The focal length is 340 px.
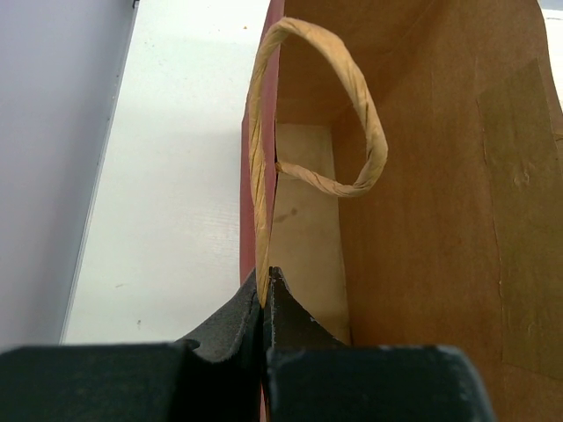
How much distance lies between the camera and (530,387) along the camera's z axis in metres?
0.16

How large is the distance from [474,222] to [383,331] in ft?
0.47

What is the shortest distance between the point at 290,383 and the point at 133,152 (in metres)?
0.45

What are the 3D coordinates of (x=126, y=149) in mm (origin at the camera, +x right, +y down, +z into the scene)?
(-203, -81, 430)

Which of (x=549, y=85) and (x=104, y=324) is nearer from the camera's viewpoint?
(x=549, y=85)

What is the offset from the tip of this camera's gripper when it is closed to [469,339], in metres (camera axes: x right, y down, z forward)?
(0.116, 0.050, 0.052)

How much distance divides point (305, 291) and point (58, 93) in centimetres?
36.2

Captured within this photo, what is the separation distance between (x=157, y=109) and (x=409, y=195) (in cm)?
34.0

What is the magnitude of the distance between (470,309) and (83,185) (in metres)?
0.43

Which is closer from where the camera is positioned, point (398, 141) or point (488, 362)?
point (488, 362)

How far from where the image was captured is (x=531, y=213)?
16.4 cm

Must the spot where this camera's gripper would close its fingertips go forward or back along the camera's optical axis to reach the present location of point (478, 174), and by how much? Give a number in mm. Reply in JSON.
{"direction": "forward", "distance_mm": 46}

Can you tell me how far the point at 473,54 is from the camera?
19.5 cm

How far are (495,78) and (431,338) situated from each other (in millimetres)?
166

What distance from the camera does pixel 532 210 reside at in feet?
0.54

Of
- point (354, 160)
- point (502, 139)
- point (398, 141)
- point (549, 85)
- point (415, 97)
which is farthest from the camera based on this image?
point (354, 160)

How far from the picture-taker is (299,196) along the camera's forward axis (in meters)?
0.39

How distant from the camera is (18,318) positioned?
0.36 metres

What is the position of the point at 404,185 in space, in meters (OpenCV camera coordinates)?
(0.090, -0.022, 0.264)

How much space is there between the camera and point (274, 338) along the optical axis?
0.07 m

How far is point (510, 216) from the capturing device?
17.5 centimetres

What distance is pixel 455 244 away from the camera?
21.2 cm

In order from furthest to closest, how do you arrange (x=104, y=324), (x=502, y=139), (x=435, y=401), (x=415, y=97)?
1. (x=104, y=324)
2. (x=415, y=97)
3. (x=502, y=139)
4. (x=435, y=401)

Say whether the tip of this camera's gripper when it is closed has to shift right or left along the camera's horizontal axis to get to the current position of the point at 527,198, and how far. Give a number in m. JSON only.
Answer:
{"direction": "right", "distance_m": 0.126}

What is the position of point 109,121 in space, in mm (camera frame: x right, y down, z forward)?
(-229, -119, 438)

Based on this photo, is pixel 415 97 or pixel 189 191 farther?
pixel 189 191

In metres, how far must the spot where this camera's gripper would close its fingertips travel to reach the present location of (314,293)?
0.24
